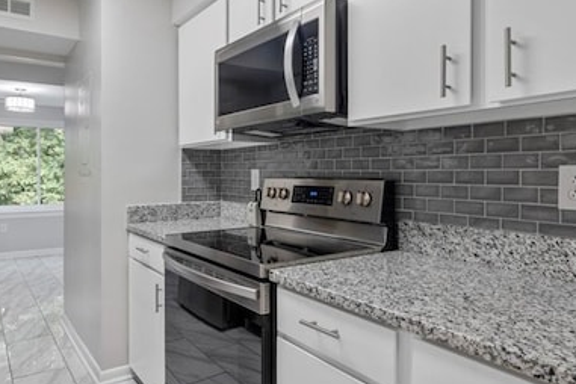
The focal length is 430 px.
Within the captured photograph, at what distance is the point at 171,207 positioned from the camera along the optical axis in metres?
2.57

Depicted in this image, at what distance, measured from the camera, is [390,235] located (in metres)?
1.70

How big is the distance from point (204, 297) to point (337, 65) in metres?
0.96

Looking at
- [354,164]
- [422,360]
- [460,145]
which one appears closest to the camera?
[422,360]

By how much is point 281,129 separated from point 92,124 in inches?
49.4

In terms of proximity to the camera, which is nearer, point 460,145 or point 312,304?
point 312,304

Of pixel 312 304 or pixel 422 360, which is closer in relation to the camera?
pixel 422 360

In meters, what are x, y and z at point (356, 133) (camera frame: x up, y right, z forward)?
(0.25, 0.28, 1.92)

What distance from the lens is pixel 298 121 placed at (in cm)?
173

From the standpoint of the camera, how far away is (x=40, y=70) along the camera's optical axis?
12.0ft

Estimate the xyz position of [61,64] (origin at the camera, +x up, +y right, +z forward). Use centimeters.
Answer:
(101, -179, 320)

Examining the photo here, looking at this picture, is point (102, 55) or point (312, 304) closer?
point (312, 304)

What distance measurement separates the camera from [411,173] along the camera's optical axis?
1702 millimetres

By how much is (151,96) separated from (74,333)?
67.9 inches

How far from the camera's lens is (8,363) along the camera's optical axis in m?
2.51

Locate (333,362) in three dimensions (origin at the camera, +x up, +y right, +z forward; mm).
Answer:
(-435, 109, 1119)

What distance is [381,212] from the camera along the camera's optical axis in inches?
66.8

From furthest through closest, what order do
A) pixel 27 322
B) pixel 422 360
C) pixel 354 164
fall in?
pixel 27 322 → pixel 354 164 → pixel 422 360

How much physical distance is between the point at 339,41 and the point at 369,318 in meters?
0.95

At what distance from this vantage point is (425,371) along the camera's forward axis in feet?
3.01

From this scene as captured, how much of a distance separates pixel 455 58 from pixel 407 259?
0.66m

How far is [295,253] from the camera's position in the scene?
158 cm

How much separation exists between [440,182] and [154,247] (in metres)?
1.32
